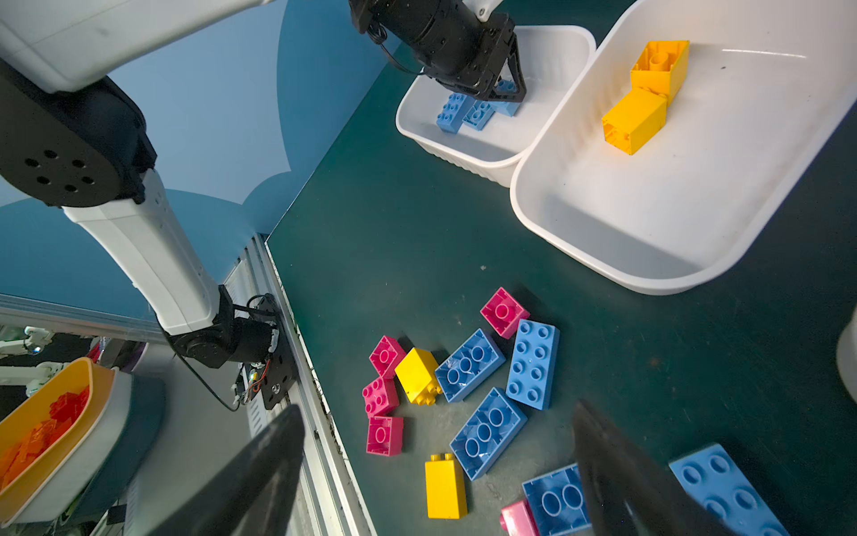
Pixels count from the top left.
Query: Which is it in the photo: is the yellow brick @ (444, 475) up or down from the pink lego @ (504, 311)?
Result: down
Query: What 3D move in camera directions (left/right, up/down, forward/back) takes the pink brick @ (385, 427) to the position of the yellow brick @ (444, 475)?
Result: 2.4 inches right, 0.5 inches down and 1.9 inches back
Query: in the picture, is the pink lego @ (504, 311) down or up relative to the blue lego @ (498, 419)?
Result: up
